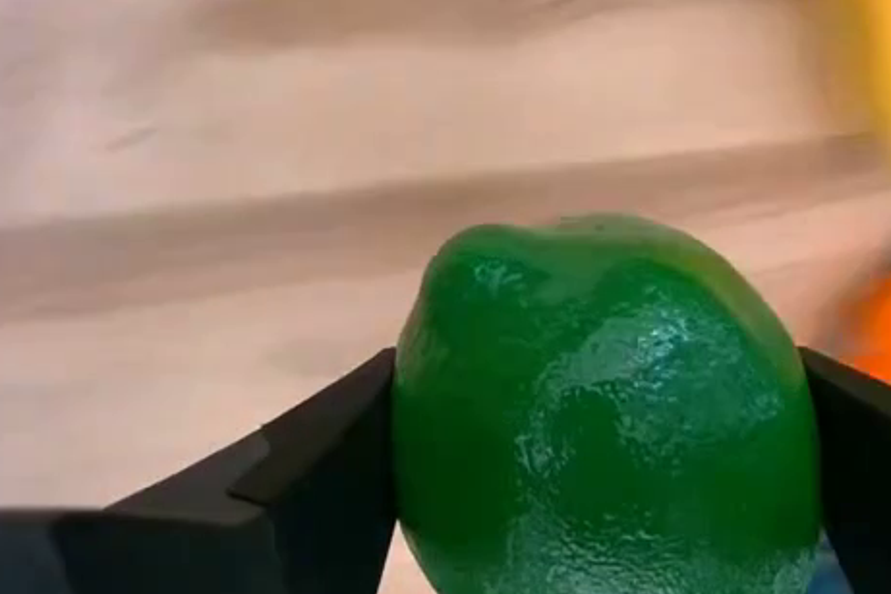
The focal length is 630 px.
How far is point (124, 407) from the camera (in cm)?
17.2
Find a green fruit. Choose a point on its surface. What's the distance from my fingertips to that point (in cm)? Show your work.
Where the fingertips would meet: pixel (592, 378), depth ~ 11.0 cm
Green fruit: pixel (603, 434), depth ~ 7.2 cm
Ahead = object depth - fingertip depth = 7.2 - 11.0 = -3.8 cm
Right of the fingertips ~ -0.2 cm
Down from the fingertips ~ 0.0 cm
Total distance = sqrt(ahead**2 + right**2 + down**2) = sqrt((-3.8)**2 + (-0.2)**2 + 0.0**2) = 3.8 cm
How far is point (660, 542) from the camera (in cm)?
7.4
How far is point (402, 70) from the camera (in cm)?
15.1
